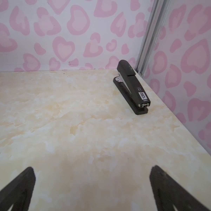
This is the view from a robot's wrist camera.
(1) Camera-to-black stapler at (131,89) range, in cm?
Solution: 28.6
(2) Does aligning the hand with the black stapler at (131,89) involve moving right? True or false?
Solution: true
